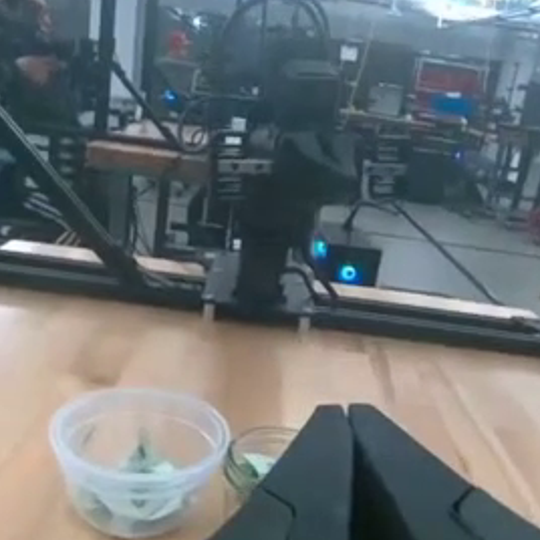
- the bowl seen at (136, 438) aperture needed: 3.4 in
- the bowl seen at (136, 438) camera depth: 16.9 in
